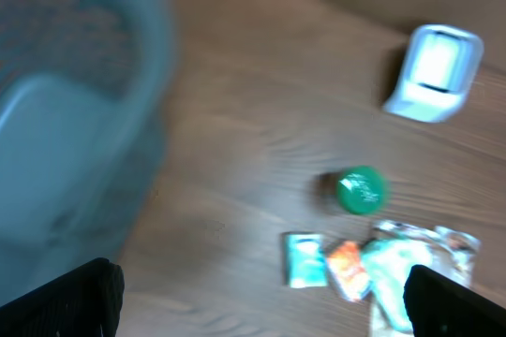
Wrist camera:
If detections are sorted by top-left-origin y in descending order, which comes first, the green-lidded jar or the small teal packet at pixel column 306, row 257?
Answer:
the small teal packet
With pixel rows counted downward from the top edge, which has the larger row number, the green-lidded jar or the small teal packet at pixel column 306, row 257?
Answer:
the small teal packet
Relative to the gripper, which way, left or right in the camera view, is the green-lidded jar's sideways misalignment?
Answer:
right
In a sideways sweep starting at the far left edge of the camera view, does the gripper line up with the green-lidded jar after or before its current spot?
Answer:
after
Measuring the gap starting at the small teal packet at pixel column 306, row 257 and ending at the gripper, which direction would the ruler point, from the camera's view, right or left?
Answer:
left
